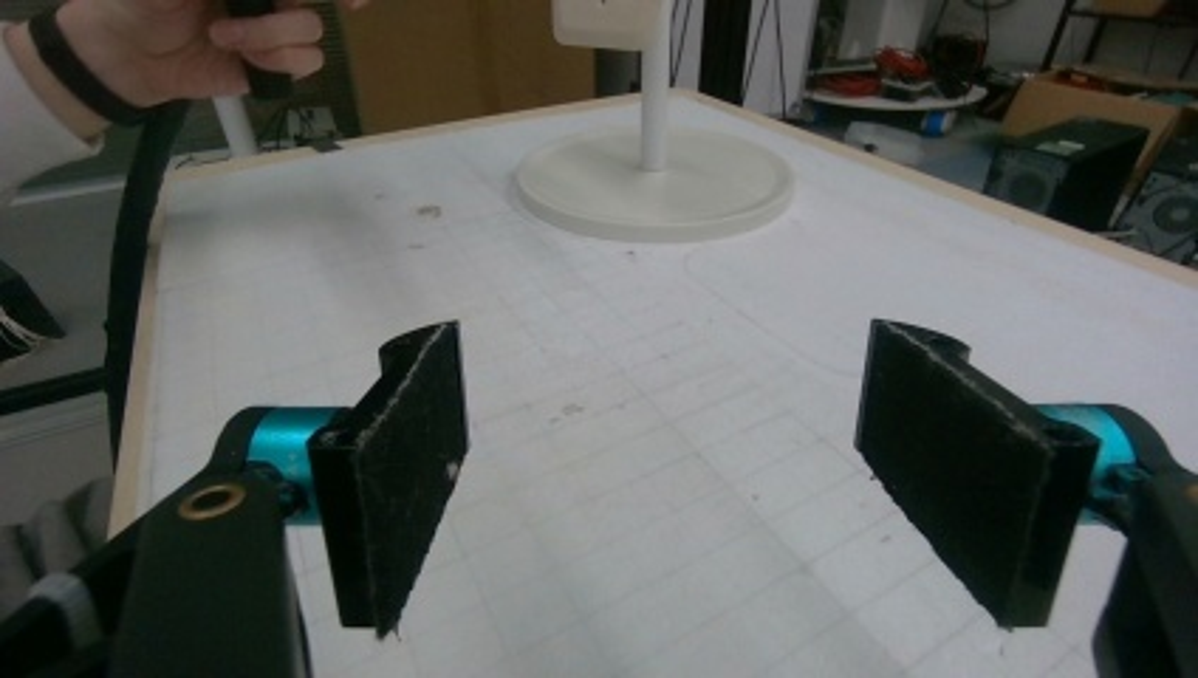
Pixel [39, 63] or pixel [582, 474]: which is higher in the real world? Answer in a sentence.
It's pixel [39, 63].
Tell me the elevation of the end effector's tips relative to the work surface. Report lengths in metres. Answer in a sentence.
The drop is 0.107 meters.
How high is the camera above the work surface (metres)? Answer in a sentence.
It's 0.177 meters up.
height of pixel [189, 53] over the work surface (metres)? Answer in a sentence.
It's 0.114 meters up.
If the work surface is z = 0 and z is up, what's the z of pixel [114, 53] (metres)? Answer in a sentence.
Its height is 0.116 meters.
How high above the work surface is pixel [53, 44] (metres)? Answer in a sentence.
Its height is 0.121 meters.
